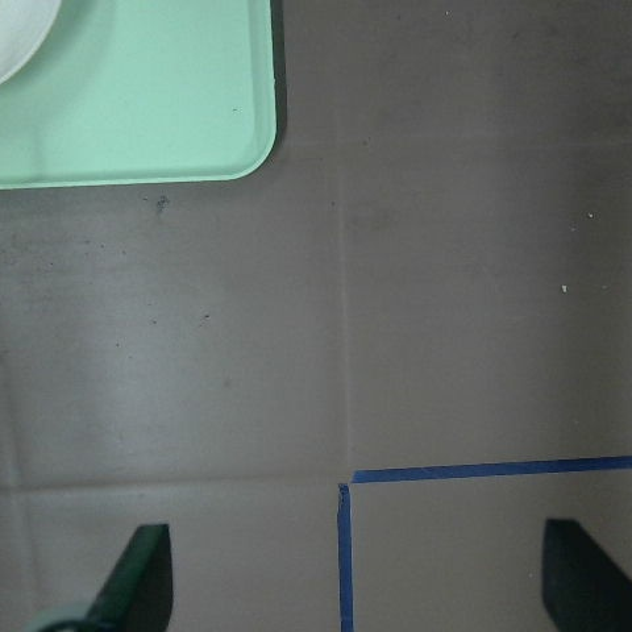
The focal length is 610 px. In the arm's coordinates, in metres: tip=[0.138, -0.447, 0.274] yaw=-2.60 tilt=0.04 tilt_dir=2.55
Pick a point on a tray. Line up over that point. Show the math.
Tray: pixel (140, 91)
Going straight down, the gripper lands at: (321, 343)
Gap right in the picture ≈ -0.115 m
Gap up in the picture ≈ 0.170 m
Picture right, in the arm's axes = (cos(yaw), sin(yaw)) = (cos(-2.60), sin(-2.60)) = (-0.857, -0.516)
Picture up, in the arm's axes = (-sin(yaw), cos(yaw)) = (0.516, -0.857)
Move = gap right * picture right + gap up * picture up = -0.115 * (-0.857, -0.516) + 0.170 * (0.516, -0.857) = (0.186, -0.086) m
New position = tip + move = (0.138, -0.447) + (0.186, -0.086) = (0.324, -0.533) m
Length of the move = sqrt(0.186^2 + (-0.086)^2) = 0.205 m
Already lined up (within 0.02 m)? 0.205 >= 0.02, so no
